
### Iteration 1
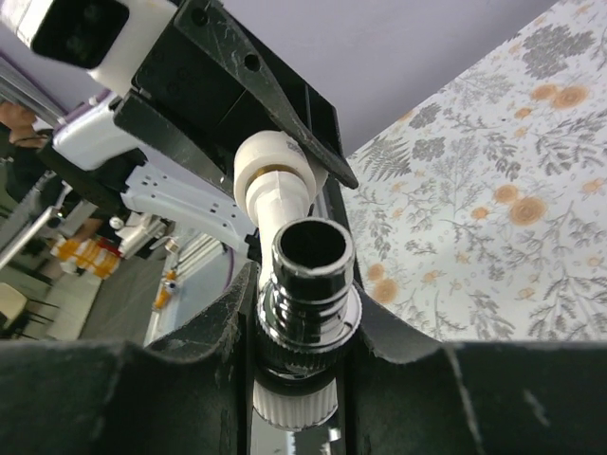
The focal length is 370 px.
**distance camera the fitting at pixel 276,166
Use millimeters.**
163 millimeters.


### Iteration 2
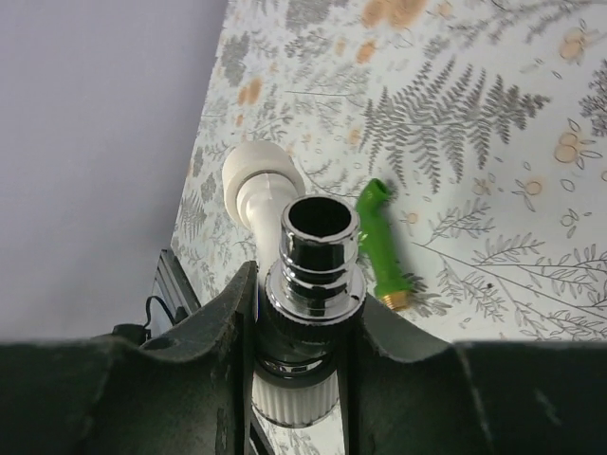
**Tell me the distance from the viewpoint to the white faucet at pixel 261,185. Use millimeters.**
155 millimeters.

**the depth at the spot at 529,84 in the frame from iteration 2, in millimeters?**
224 millimeters.

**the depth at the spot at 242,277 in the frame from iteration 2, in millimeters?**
127 millimeters.

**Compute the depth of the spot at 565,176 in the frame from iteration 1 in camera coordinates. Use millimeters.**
428 millimeters.

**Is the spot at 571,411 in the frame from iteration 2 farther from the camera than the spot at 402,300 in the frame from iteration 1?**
No.

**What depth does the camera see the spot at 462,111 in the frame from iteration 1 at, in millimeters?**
613 millimeters.

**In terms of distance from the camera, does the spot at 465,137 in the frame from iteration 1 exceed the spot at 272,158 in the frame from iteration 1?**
Yes.

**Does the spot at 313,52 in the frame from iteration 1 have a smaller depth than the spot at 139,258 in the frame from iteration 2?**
Yes.

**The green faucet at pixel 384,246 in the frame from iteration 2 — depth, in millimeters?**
285 millimeters.

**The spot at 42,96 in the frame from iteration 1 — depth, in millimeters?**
697 millimeters.

